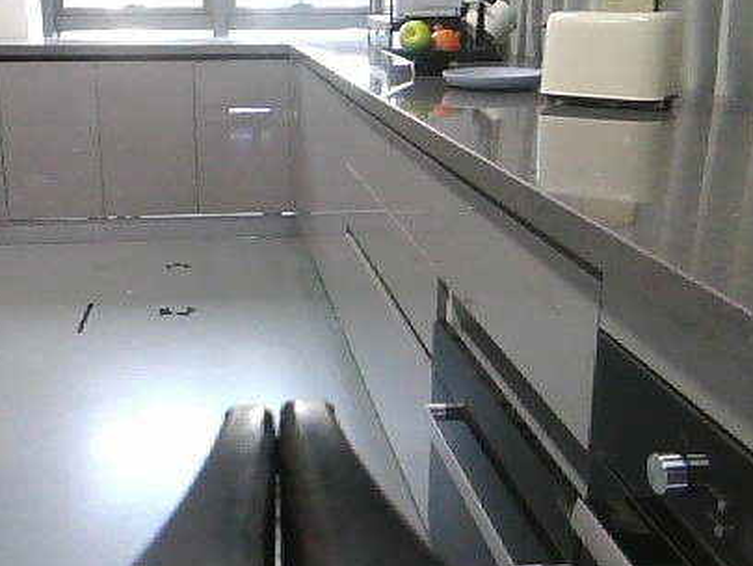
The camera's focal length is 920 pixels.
Filling the blank in 'the white toaster is to the ___ of the apple', which word makes it true, left or right?
[a] left
[b] right
Answer:
b
To widen the gap between the white toaster and the apple by moving only the white toaster, should it be shoved right or left in the image?
[a] left
[b] right
Answer:
b
